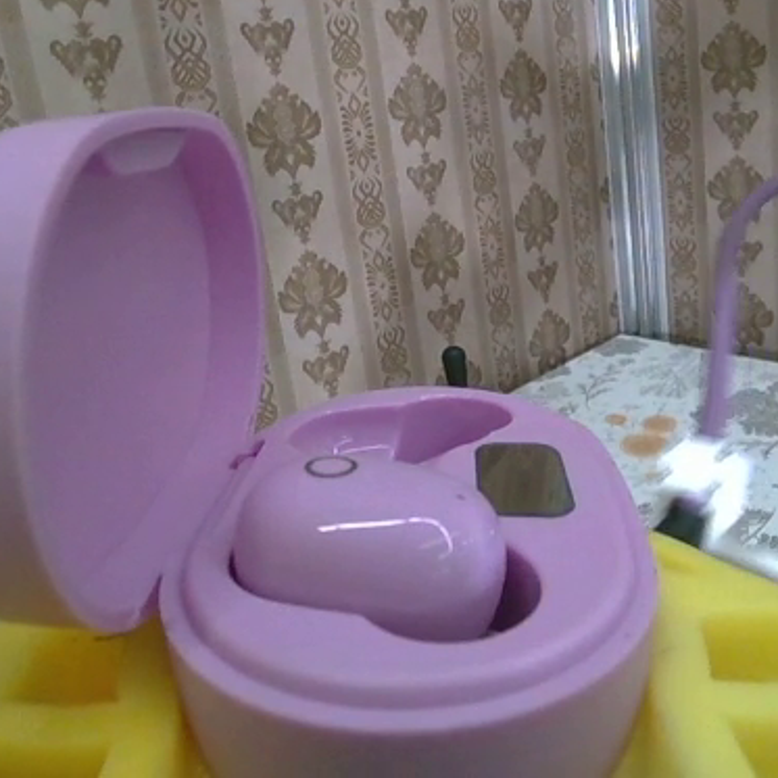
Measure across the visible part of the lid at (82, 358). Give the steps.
Real size ≈ 3.6 cm
Edge pixels: (82, 119), (82, 624)
Apparent size = 624 - 119 = 505 px
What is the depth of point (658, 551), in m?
0.08
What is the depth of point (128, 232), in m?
0.08
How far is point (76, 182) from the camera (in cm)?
6.8
